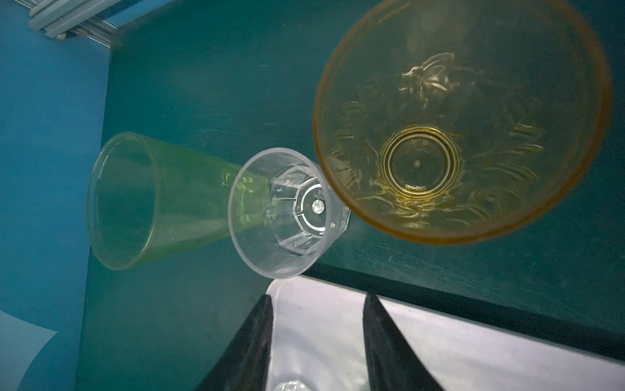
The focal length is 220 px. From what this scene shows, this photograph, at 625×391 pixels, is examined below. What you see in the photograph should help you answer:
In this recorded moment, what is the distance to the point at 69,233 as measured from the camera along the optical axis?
40.1 centimetres

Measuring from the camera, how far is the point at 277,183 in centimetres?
18.3

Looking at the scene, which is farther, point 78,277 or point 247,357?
point 78,277

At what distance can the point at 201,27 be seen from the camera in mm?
325

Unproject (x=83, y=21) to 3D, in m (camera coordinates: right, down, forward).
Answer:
(-0.407, -0.271, 0.389)

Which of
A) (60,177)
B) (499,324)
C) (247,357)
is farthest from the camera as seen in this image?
(60,177)

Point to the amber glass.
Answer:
(463, 118)

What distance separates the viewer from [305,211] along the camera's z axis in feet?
0.756

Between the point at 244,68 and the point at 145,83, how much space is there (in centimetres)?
21.6

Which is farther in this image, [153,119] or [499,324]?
[153,119]

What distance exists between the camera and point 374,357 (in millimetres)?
83

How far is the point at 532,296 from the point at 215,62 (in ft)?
1.339

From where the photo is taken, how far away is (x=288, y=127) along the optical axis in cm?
25.2

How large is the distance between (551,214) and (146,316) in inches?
19.23

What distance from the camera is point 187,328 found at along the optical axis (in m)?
0.297

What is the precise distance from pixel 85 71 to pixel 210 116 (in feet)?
1.070

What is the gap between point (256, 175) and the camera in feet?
0.542

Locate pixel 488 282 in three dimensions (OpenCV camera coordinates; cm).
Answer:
(13.8, 7.0, 17.1)
